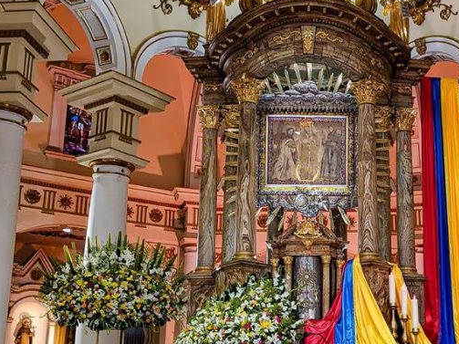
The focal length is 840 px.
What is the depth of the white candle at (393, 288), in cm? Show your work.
Edges: (392, 272), (393, 305)
Physical size ≈ 34.5 cm
Size in the image = sqrt((393 - 392)^2 + (305 - 272)^2) = 33 px
Distance = focal length * physical size / size in the image = 840 * 34.5 / 33 = 878.2 cm
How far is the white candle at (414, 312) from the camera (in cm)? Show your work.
Edges: (414, 297), (416, 332)
Physical size ≈ 35.1 cm
Size in the image = sqrt((416 - 414)^2 + (332 - 297)^2) = 35 px
Distance = focal length * physical size / size in the image = 840 * 35.1 / 35 = 842.4 cm
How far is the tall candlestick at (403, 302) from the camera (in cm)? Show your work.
Edges: (402, 280), (406, 318)
Physical size ≈ 39.9 cm
Size in the image = sqrt((406 - 402)^2 + (318 - 280)^2) = 38 px
Distance = focal length * physical size / size in the image = 840 * 39.9 / 38 = 882.0 cm
